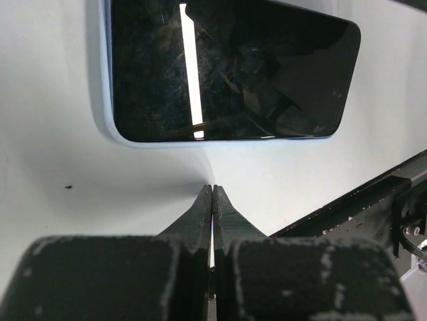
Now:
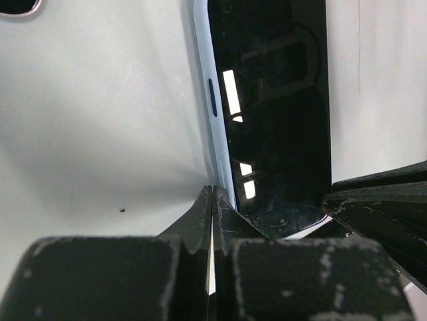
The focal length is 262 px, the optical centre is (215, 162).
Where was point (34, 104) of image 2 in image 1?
out of view
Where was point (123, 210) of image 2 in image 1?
[66, 186]
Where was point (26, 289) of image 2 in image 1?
on the gripper
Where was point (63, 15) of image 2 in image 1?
out of view
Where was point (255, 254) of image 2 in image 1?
on the gripper
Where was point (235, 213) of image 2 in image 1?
on the gripper
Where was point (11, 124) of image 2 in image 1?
out of view
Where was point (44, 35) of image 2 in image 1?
out of view
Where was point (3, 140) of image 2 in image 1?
out of view
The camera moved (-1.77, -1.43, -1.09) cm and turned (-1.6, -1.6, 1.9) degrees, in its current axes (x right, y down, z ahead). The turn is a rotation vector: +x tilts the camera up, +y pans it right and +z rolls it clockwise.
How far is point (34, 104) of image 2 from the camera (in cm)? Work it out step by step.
Match in image 1: out of view, so can't triangulate
Estimated depth ≈ 10.5 cm
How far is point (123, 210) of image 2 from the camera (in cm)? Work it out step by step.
Match in image 1: (66, 186)
Lens distortion: small
Corrected for the turn = (66, 186) rotated by (1.6, 1.6, -1.9) degrees = (77, 183)
Parallax in x = 77 - 123 = -46 px
Pixels from centre = 77 - 215 = -138 px
Depth = (focal length × move right - pixels from centre × move ahead) / parallax = (262 × (-1.77) - (-138) × (-1.09)) / (-46) = (-463.74 - 150.42) / (-46) = -614.16 / (-46) = 13.4 cm
